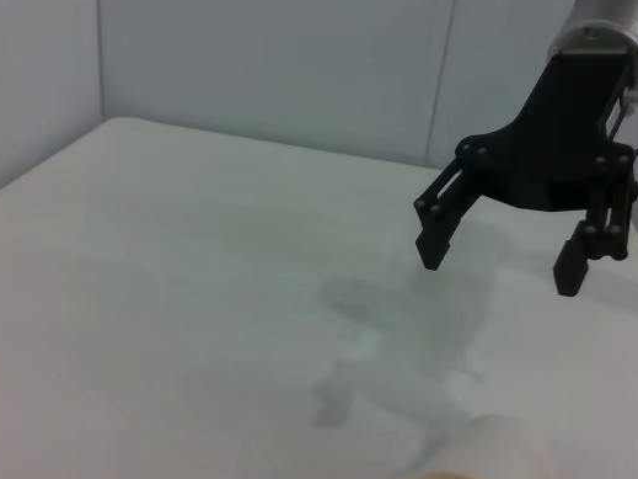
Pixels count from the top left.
From where the picture was taken, the spot at (546, 454) is about 445 mm away.
The camera is separated from the spot at (202, 394) by 454 mm.
The spot at (214, 134) is at a depth of 883 mm.
